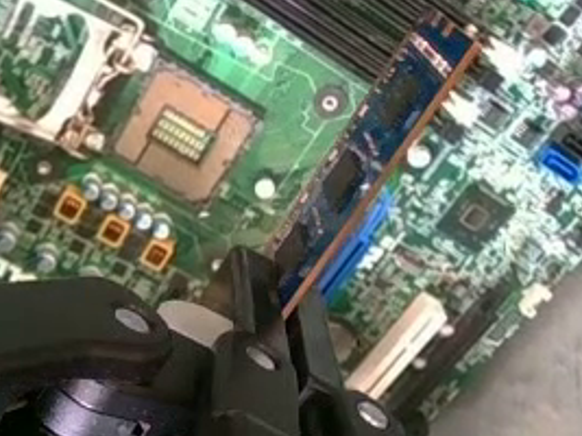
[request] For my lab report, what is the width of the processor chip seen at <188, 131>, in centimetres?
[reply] 4.0 centimetres
